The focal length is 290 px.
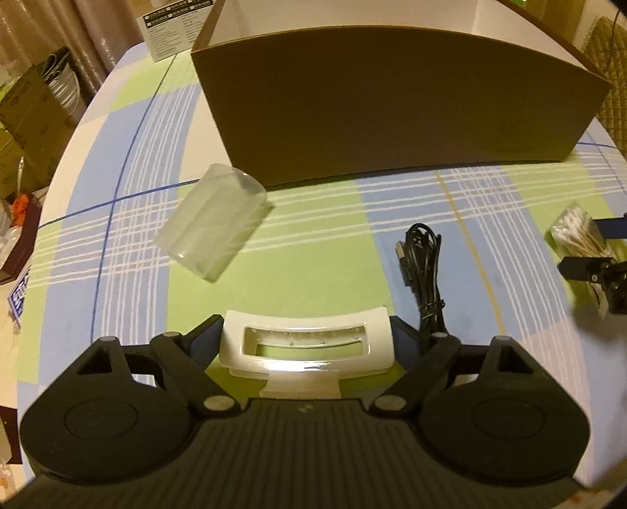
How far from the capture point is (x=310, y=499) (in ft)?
0.113

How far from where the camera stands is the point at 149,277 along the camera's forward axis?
0.633 feet

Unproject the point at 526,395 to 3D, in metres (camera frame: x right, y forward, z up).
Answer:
(0.056, 0.051, -0.037)

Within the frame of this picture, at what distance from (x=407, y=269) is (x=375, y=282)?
0.022 m

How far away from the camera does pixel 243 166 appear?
191 millimetres

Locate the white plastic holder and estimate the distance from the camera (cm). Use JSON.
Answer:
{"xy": [307, 347], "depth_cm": 13.8}

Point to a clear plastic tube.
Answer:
(214, 227)

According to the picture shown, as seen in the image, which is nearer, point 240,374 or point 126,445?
point 126,445

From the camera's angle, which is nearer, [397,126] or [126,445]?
[126,445]

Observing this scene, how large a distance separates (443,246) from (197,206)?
6.70 inches

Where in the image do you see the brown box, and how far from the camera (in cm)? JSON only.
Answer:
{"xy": [392, 106], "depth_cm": 15.9}

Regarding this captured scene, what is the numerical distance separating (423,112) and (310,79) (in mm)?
78

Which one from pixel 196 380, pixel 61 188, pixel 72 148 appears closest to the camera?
pixel 196 380

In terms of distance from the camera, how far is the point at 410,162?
209 millimetres

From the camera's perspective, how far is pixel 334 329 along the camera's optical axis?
0.435 feet

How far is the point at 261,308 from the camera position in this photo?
0.582 ft

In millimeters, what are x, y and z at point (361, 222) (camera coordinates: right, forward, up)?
(39, 201, 19)

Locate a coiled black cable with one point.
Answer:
[425,270]

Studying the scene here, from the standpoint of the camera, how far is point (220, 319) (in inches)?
5.31

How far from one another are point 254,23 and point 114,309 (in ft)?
1.146

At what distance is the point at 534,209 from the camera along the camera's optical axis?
0.635ft
